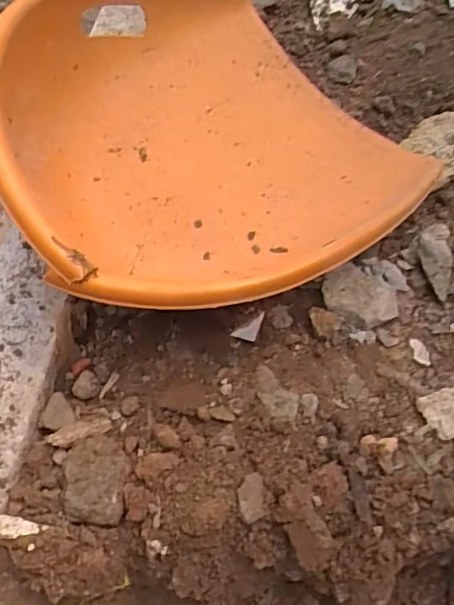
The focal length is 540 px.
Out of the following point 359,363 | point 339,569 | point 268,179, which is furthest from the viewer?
point 268,179

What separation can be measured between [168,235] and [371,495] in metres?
0.31

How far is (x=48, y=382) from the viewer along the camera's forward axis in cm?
52.1

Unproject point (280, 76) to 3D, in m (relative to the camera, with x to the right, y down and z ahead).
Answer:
(0.065, -0.274, 0.644)

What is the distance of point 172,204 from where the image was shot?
0.57 m

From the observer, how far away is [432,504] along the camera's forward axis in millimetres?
452

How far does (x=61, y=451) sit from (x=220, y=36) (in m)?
0.51

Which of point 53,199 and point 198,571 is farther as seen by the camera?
point 53,199

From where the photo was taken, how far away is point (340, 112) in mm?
623

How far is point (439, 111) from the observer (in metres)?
0.60

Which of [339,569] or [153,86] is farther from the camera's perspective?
[153,86]

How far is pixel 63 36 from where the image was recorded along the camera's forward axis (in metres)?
0.55

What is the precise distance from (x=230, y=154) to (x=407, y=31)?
283mm

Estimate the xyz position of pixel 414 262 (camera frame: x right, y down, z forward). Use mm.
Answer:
(187, -40, 543)

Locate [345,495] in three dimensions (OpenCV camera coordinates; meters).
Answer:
(0.096, 0.155, 0.443)

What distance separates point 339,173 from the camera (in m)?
0.58

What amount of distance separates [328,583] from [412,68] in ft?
1.84

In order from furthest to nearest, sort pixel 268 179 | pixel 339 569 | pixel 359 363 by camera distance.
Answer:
pixel 268 179 > pixel 359 363 > pixel 339 569

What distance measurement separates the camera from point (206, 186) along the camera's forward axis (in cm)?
58.1

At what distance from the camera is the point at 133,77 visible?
23.66 inches

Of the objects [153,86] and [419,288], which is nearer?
[419,288]

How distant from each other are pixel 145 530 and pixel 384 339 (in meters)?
0.28

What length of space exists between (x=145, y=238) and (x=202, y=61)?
0.793ft
